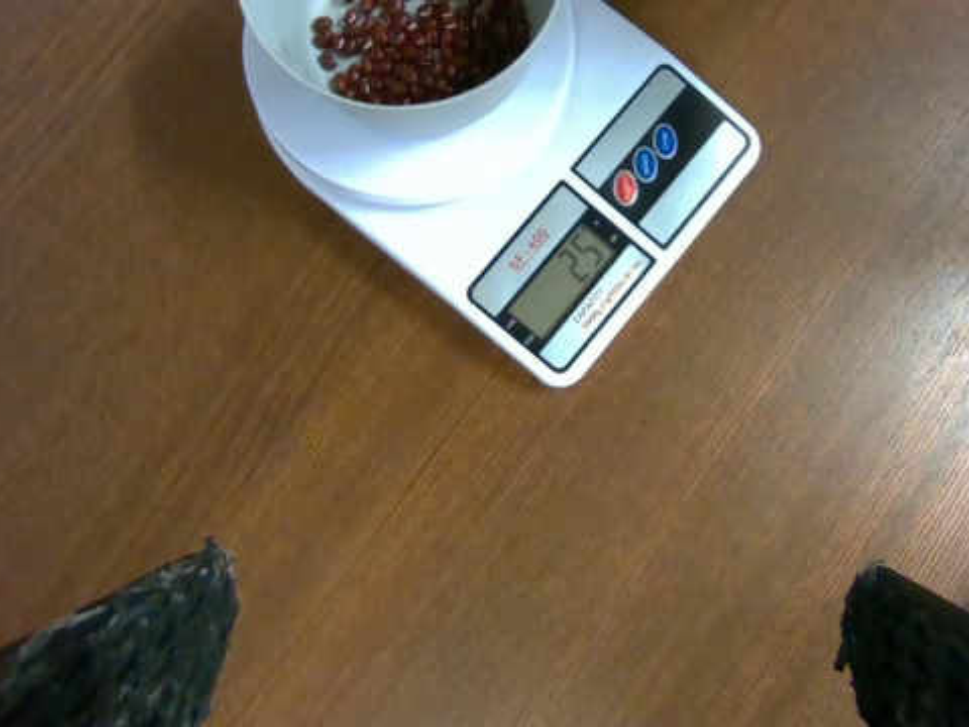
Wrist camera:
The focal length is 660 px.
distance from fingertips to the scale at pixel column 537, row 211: 22.0 cm
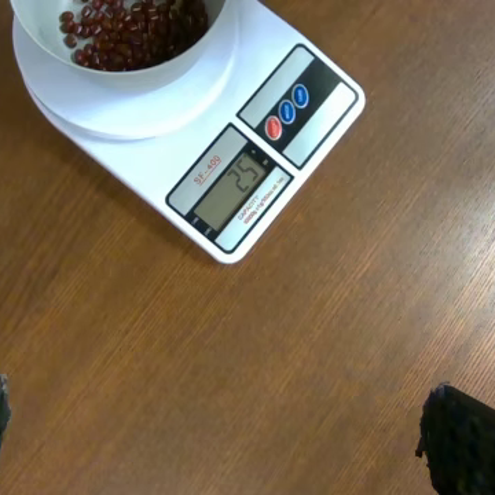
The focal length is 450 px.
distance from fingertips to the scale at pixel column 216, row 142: 22.0 cm
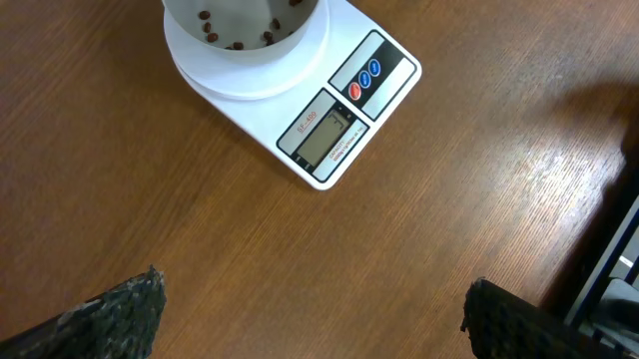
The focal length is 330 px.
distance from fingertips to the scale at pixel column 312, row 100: 22.0 cm
